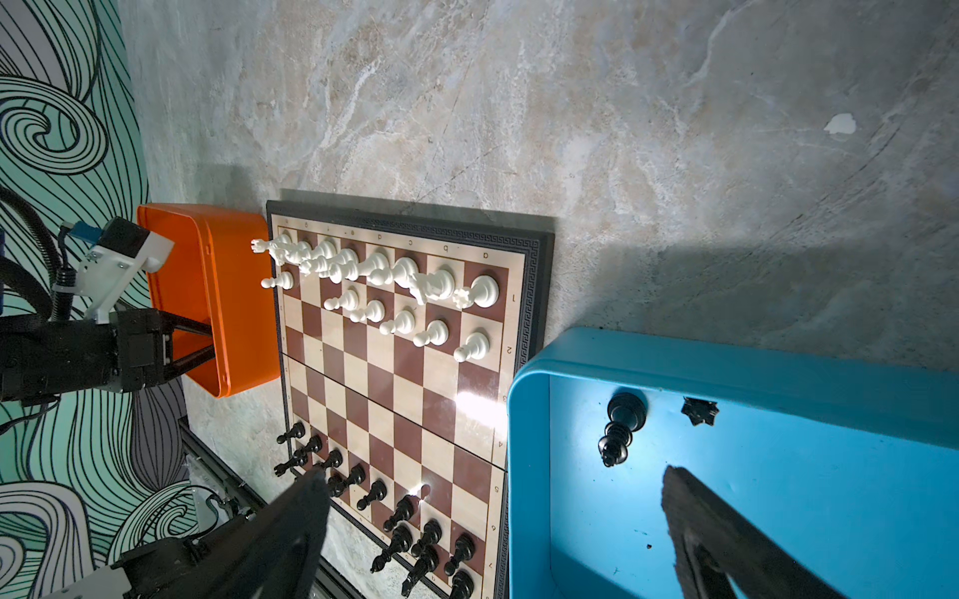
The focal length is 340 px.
Q: If the blue tray at [827, 452] were nudged away from the picture's centre line, which way would it travel, left or right?
A: Right.
Q: Moving at the same steady speed straight from the camera, which could the gripper reach last, the white chessmen at [481, 294] or the black pawn at [377, 489]?
A: The black pawn.
Q: After turning this image 90 degrees to the left, is the blue tray at [827, 452] in the top or bottom half?
A: Top.
Q: If this scene were split into depth-ordered layers for compositing, would the layer for the white chessmen at [481, 294] sit above the layer for the black pawn at [377, 489]?
A: Yes.
